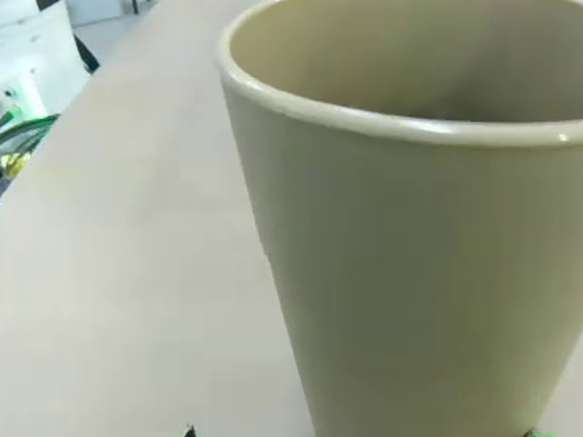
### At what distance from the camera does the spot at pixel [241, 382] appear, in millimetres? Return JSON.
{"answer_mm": 231}

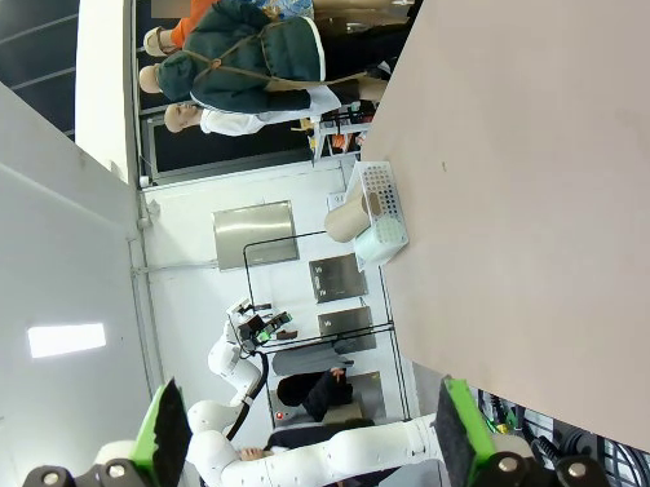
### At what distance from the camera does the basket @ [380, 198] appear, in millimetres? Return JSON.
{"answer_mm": 919}

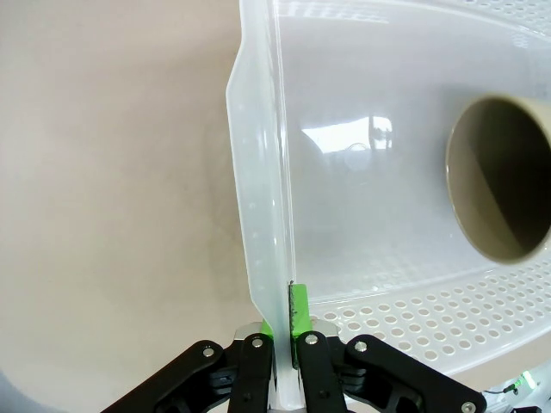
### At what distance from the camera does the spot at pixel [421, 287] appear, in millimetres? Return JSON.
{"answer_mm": 220}

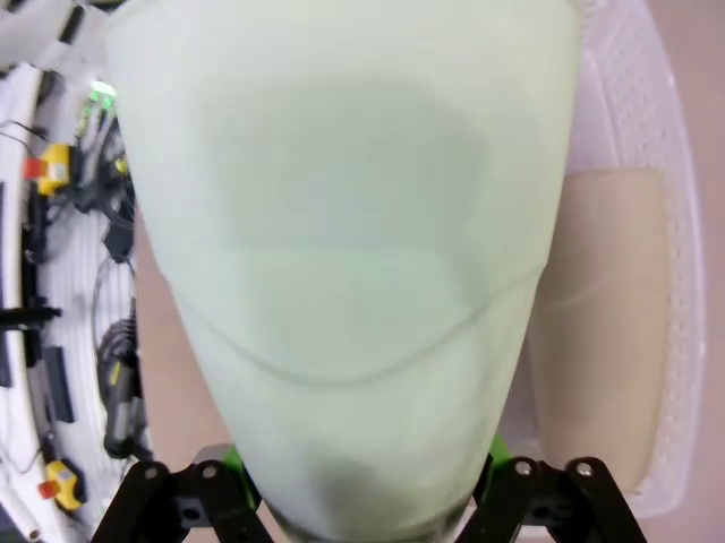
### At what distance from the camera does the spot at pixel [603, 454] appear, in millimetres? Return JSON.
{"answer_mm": 156}

